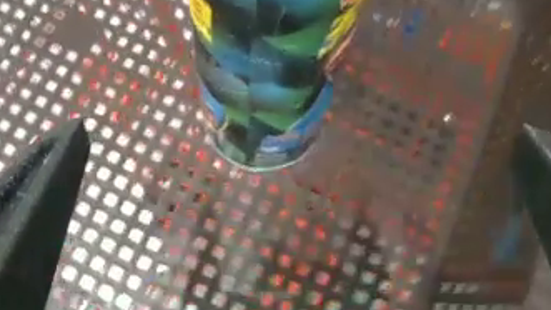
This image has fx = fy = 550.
How much distance separates the camera from the point at (440, 52)? Report lengths in cm. Use a full sentence. Judging by eye, the point at (440, 52) is 31.5 cm from the camera.
How much distance separates the camera from the point at (383, 265)? Report lengths in cm. Use a full sentence. The camera depth at the point at (383, 265) is 28.2 cm.
Work out how far the point at (35, 7) is from the camera's viewpoint. Report lengths in cm. Use a full sentence. The distance from the camera to the point at (35, 7) is 30.2 cm.
For this image, determine the depth of the point at (158, 115). Report lengths in cm. Use a full sentence. The point at (158, 115) has a depth from the camera of 29.4 cm.
How much more depth does the point at (510, 110) have than the point at (530, 149)? Report lengths in cm. Use a full sentence. The distance from the camera to the point at (510, 110) exceeds that to the point at (530, 149) by 17.2 cm.
How far does the camera sit from the point at (10, 30)? Report lengths in cm. Use a full sentence. The point at (10, 30) has a depth from the camera of 30.0 cm.
Any idea how far the point at (158, 115) is from the point at (510, 110)? Report lengths in cm. Use a full sentence. The distance of the point at (158, 115) from the point at (510, 110) is about 18.5 cm.
